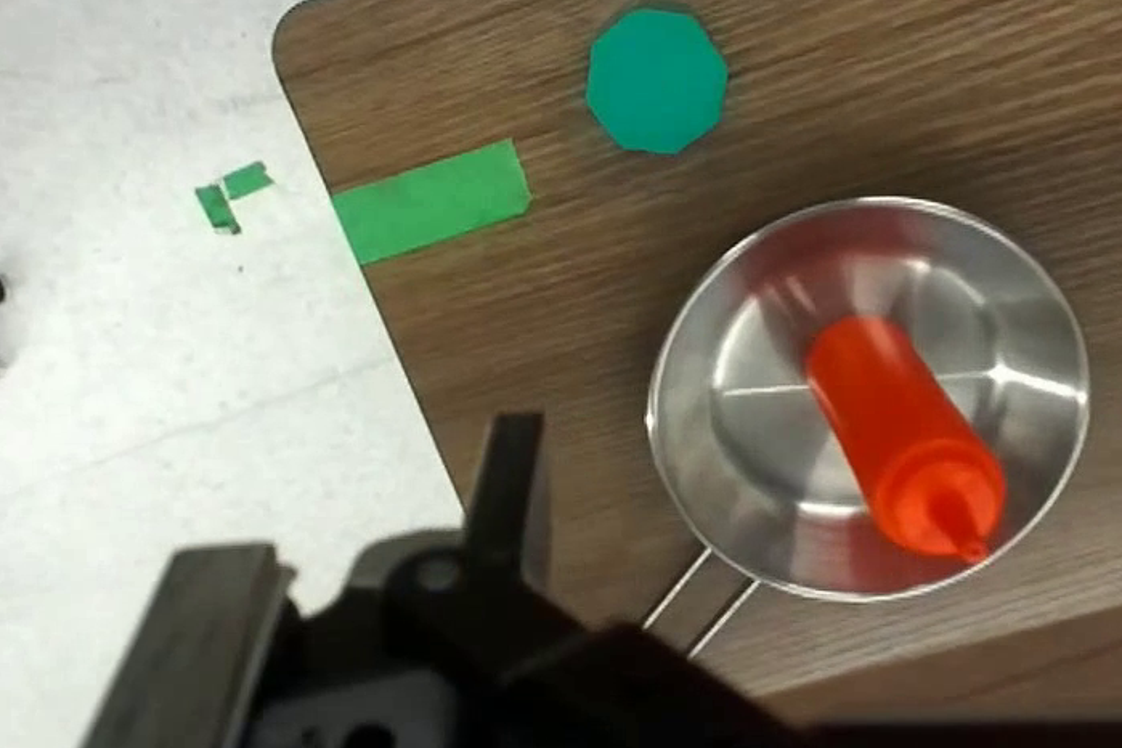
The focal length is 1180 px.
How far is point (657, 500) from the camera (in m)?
0.407
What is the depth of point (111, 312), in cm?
110.8
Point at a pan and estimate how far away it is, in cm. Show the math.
Position in the image: (743, 397)
Edges: (685, 522), (1050, 279)
Apparent size = sqrt((1050 - 685)^2 + (522 - 279)^2) = 438 px
Real size ≈ 13.7 cm
Depth = focal length * real size / apparent size = 1180 * 13.7 / 438 = 36.9 cm
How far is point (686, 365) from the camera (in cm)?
37.7
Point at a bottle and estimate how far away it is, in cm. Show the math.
Position in the image: (899, 427)
Edges: (855, 479), (954, 406)
Apparent size = sqrt((954 - 855)^2 + (479 - 406)^2) = 123 px
Real size ≈ 3.3 cm
Depth = focal length * real size / apparent size = 1180 * 3.3 / 123 = 31.7 cm
